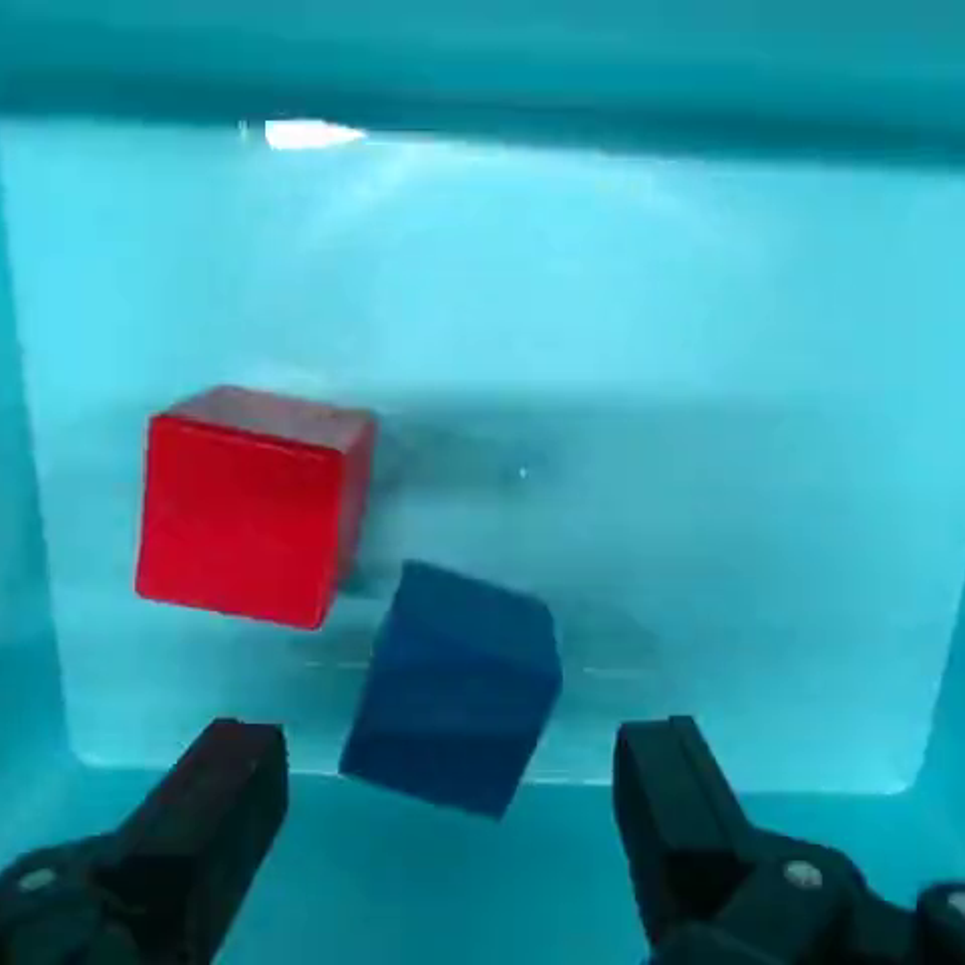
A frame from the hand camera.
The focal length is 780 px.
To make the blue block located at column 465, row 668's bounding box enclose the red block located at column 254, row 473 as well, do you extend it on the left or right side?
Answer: left
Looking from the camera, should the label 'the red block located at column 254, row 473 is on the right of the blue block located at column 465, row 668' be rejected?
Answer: yes
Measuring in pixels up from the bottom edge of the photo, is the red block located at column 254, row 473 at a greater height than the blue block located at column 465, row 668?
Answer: yes
